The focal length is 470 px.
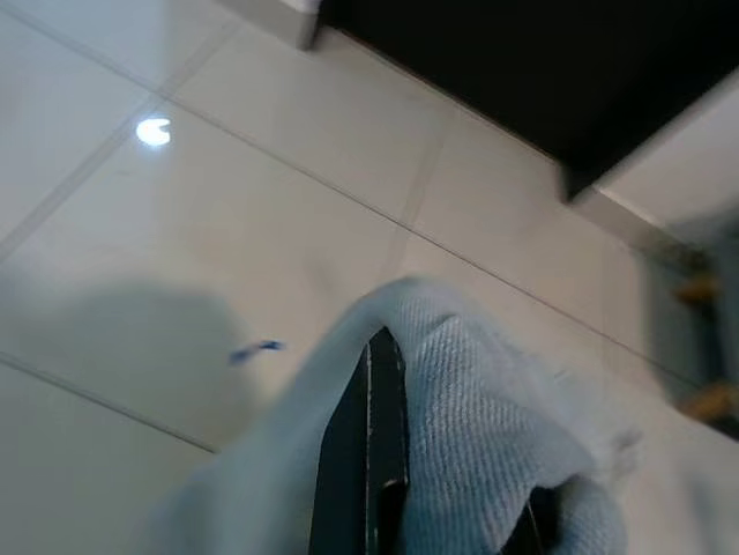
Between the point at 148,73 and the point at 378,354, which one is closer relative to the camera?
the point at 378,354

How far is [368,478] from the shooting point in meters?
0.07

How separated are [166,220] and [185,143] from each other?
0.19m

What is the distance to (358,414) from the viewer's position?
79 millimetres

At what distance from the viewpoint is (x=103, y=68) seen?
99.9cm

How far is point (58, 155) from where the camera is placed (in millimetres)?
882

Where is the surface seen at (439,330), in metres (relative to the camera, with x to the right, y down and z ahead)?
(0.013, 0.011, 0.090)

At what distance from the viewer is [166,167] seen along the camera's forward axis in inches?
37.13

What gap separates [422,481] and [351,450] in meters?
0.01

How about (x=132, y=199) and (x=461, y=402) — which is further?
(x=132, y=199)

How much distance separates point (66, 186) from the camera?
0.86 m

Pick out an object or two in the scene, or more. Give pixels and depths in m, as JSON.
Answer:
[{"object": "knitted cloth", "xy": [497, 428], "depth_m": 0.070}]

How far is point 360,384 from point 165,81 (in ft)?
3.75

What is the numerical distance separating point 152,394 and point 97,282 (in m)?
0.22

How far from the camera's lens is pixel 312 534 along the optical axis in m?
0.07

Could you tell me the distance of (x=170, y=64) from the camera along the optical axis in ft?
3.48

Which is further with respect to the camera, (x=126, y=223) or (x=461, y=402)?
(x=126, y=223)

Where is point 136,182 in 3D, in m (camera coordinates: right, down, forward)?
(-0.456, -0.178, 0.908)
